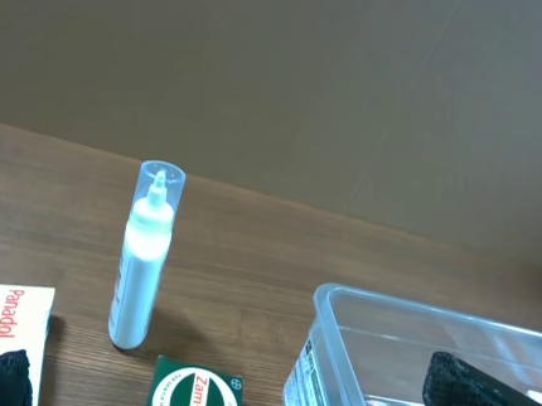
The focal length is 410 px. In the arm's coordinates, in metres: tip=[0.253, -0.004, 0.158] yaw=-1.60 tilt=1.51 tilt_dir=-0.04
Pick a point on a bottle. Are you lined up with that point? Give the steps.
Bottle: at (139, 270)
Spot straight below the gripper: below the image
Offset right in the image ~ -0.033 m
Offset up in the image ~ 0.152 m
Image right, in the arm's axes = (cos(yaw), sin(yaw)) = (cos(-1.60), sin(-1.60)) = (-0.029, -1.000)
Image up, in the arm's axes = (-sin(yaw), cos(yaw)) = (1.000, -0.029)
Move = offset right * image right + offset up * image up = -0.033 * (-0.029, -1.000) + 0.152 * (1.000, -0.029) = (0.153, 0.029) m
Goal = tip + move = (0.253, -0.004) + (0.153, 0.029) = (0.406, 0.025) m
Distance to move = sqrt(0.153**2 + 0.029**2) = 0.156 m
Lined up (within 0.02 m)? 0.156 >= 0.02, so no
